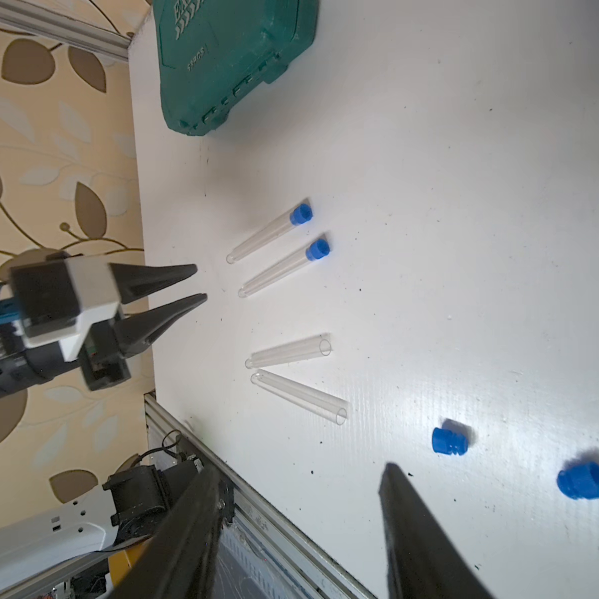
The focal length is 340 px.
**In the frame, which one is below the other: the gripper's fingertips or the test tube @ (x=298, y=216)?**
the gripper's fingertips

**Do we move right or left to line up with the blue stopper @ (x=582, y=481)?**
right

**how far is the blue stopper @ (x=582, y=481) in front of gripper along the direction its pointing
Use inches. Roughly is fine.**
2

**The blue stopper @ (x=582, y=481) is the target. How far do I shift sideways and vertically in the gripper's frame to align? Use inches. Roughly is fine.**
right: 6 and down: 3

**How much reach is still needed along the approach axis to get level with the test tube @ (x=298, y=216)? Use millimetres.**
256

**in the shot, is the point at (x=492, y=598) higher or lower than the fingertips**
lower

